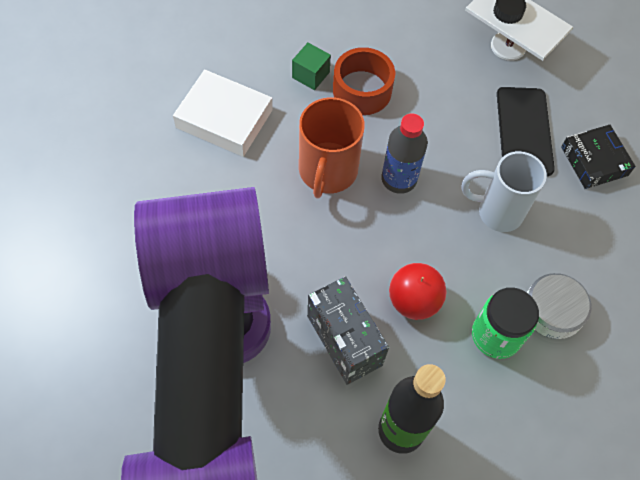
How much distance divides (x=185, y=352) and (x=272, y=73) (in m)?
0.77

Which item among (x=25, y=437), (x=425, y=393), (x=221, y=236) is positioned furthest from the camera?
(x=25, y=437)

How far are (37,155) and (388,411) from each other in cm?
64.7

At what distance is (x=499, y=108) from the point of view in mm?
1208

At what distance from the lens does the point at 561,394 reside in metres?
1.02

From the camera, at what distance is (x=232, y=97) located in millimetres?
1170

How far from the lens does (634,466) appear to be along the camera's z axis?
98.1 cm

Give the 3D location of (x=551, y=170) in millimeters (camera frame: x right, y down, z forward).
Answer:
(345, -104, 1161)

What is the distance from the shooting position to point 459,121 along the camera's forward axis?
120.4 cm

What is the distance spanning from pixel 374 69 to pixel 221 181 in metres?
0.31

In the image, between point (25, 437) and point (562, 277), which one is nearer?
point (25, 437)

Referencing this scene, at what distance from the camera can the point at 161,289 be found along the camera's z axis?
0.56 m

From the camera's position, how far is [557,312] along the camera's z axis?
1.03 meters

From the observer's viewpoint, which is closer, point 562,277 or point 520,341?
point 520,341

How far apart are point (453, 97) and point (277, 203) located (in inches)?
13.15

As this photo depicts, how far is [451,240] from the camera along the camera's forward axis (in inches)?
43.82

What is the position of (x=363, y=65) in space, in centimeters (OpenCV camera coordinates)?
(6.8, -27.5, 122.7)
